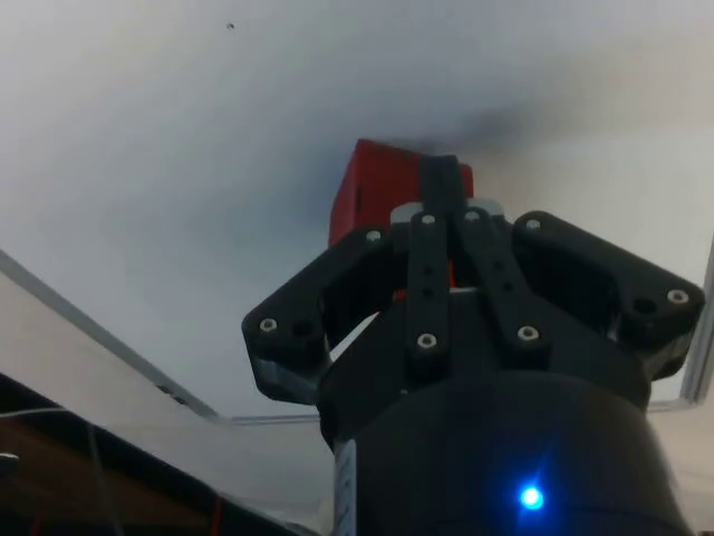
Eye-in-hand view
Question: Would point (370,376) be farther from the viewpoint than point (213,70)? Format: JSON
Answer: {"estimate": false}

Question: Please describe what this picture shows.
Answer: A black robotic gripper with a glowing indicator light is positioned over a red block on a white surface bordered by a grey line.

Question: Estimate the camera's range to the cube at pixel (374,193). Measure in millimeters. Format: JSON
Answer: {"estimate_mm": 272}

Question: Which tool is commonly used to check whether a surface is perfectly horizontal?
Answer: A spirit level

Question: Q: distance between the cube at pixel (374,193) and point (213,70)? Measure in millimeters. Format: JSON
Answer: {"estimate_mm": 76}

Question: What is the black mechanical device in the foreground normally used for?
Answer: Grasping and holding objects

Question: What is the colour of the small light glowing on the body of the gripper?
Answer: The small light is blue.

